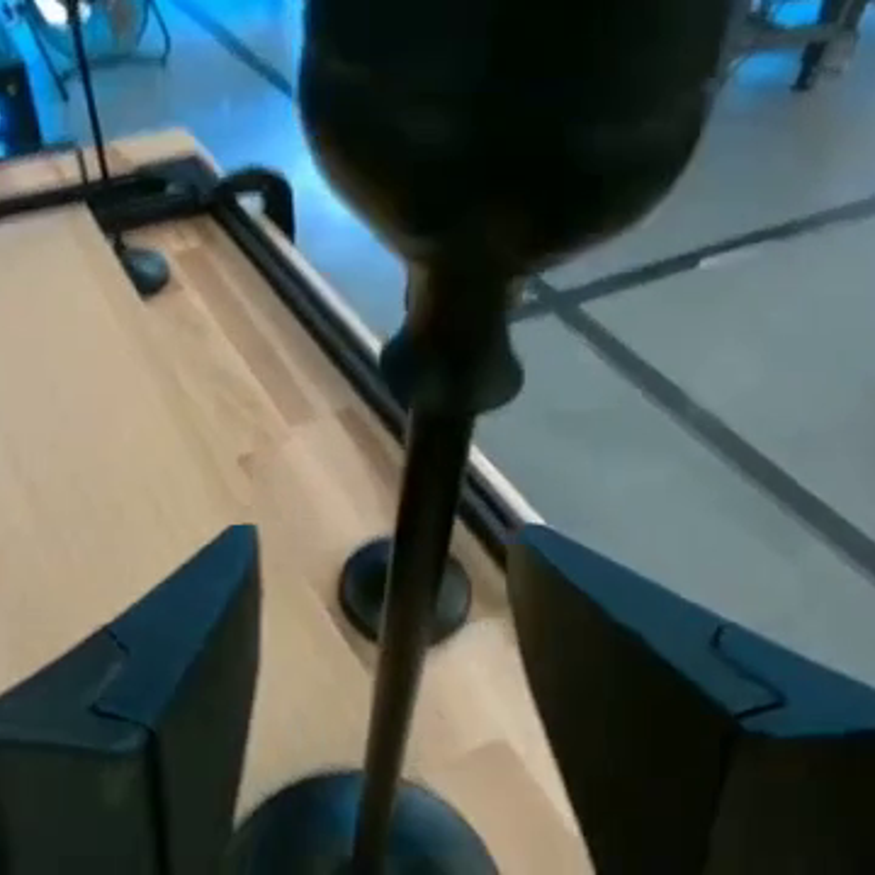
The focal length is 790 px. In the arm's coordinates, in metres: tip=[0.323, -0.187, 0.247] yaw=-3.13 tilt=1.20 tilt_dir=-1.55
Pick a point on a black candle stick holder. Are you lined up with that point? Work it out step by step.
Black candle stick holder: at (409, 526)
Spot straight below the gripper: (384, 842)
Offset right in the image: about -0.001 m
Offset up in the image: about -0.015 m (measured in the arm's xy plane; from this camera angle, the point appears above the landing spot)
Image right, in the arm's axes = (cos(yaw), sin(yaw)) = (cos(-3.13), sin(-3.13)) = (-1.000, -0.012)
Image up, in the arm's axes = (-sin(yaw), cos(yaw)) = (0.012, -1.000)
Move = offset right * image right + offset up * image up = -0.001 * (-1.000, -0.012) + (-0.015) * (0.012, -1.000) = (0.001, 0.015) m
Goal = tip + move = (0.323, -0.187) + (0.001, 0.015) = (0.324, -0.172) m
Distance to move = sqrt(0.001^2 + 0.015^2) = 0.015 m
Lined up (within 0.02 m)? 0.015 < 0.02, so yes
